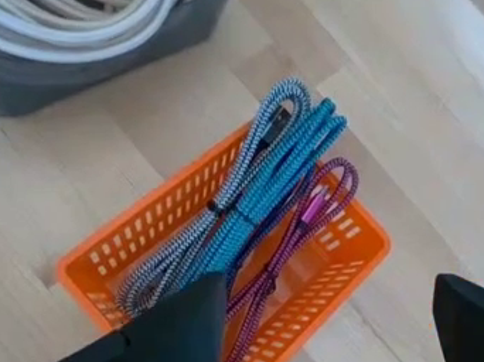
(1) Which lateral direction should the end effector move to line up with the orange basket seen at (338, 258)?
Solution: right
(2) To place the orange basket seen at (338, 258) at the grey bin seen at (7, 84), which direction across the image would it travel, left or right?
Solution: left
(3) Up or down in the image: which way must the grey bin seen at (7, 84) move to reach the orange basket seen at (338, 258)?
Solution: down
